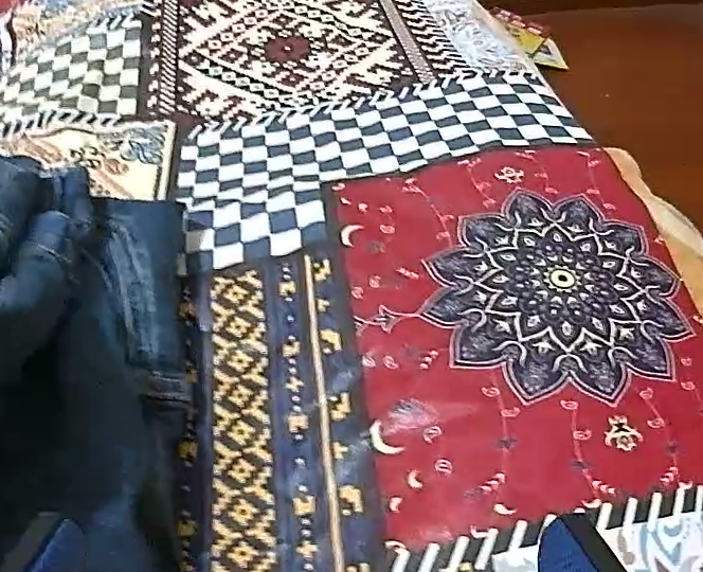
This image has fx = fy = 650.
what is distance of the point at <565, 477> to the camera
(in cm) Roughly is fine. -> The camera is 21 cm from the point at <565, 477>.
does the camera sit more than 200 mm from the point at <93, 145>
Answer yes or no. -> Yes
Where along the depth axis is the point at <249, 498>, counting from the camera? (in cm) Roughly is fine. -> That's 23 cm.
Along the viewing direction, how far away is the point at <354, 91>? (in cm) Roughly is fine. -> Its depth is about 44 cm.
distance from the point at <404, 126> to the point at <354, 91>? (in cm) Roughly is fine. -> Just about 7 cm.
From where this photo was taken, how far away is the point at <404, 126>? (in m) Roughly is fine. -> Roughly 0.39 m from the viewpoint.
